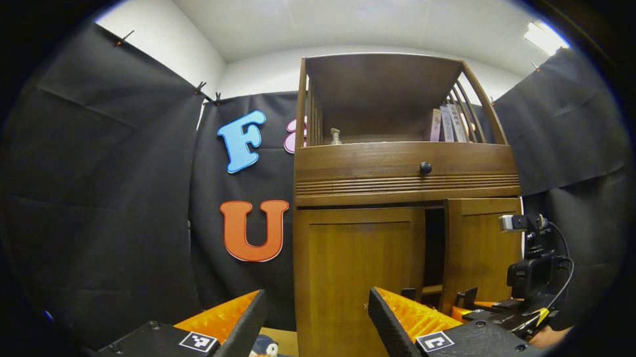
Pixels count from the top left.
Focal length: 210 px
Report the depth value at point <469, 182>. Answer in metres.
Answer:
Around 0.346 m
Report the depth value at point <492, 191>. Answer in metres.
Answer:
Around 0.326 m
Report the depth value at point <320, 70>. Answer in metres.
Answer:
Around 0.636 m
